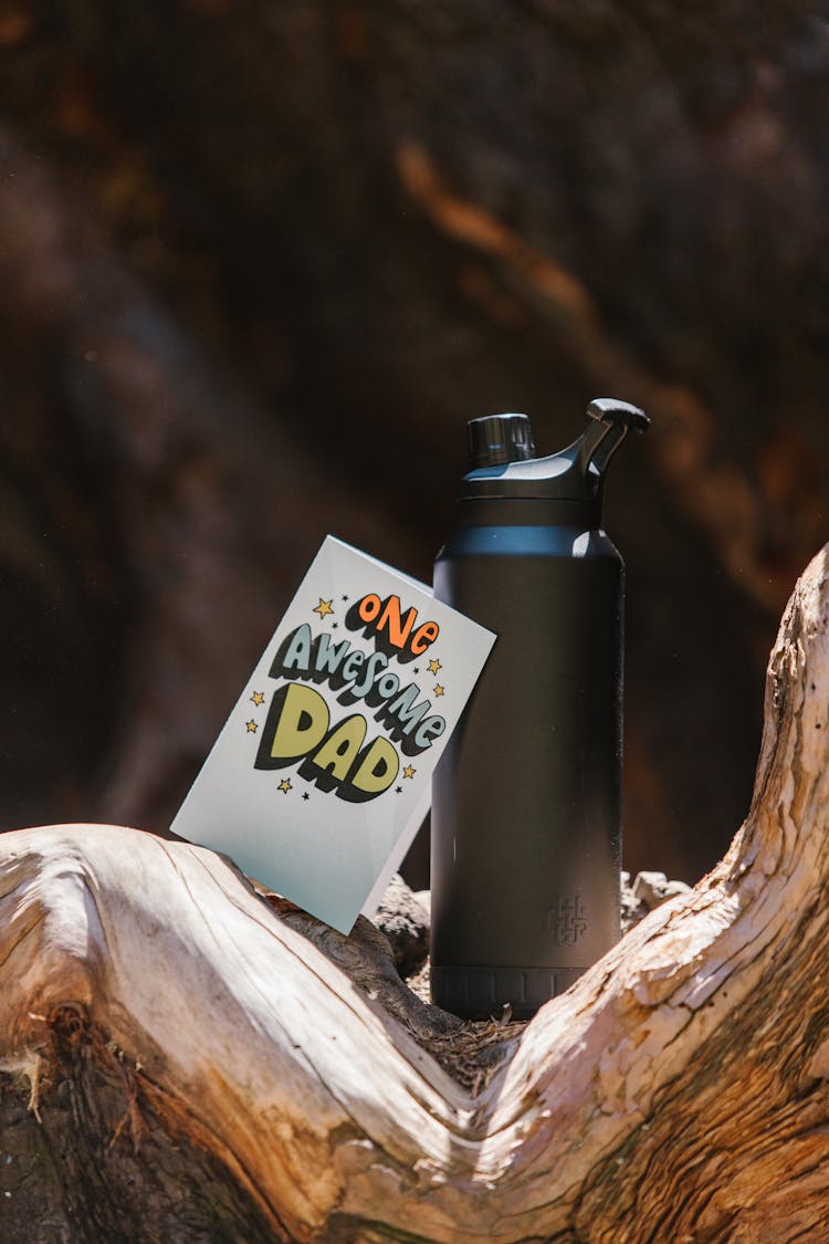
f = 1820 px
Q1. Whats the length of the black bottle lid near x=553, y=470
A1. 0.097 m

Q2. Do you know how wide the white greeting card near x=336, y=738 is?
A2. 0.101 m

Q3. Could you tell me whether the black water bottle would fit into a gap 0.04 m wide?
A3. No

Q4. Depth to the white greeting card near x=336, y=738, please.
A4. 0.909 m

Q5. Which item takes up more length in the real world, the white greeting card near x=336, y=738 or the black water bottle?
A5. The black water bottle

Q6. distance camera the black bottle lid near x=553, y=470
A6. 0.917 m

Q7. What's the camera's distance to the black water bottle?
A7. 0.904 m

